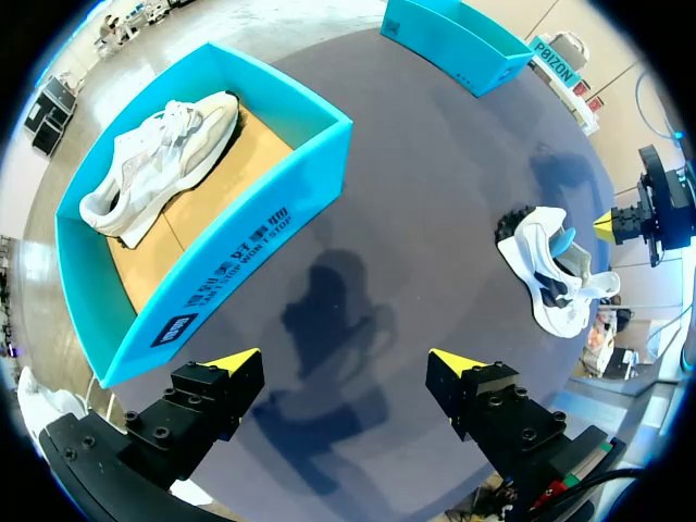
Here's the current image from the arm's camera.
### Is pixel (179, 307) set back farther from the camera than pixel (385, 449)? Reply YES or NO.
NO

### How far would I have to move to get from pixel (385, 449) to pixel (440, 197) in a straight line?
391 millimetres

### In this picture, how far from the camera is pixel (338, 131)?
154 millimetres

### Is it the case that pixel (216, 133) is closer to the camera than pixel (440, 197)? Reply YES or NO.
YES

